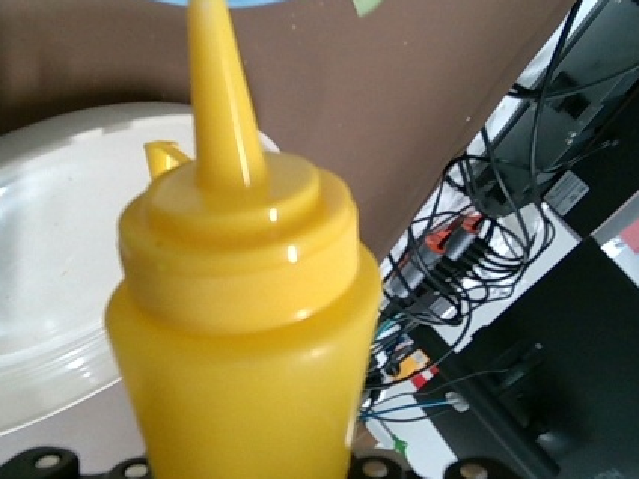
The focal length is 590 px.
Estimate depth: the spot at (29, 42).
16.8 centimetres.
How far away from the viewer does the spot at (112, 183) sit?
23.2 centimetres.
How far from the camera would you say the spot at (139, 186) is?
24.5 centimetres.
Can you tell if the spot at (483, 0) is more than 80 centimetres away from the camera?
No.
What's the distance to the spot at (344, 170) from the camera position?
38.6 centimetres.
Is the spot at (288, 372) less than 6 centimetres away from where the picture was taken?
No.
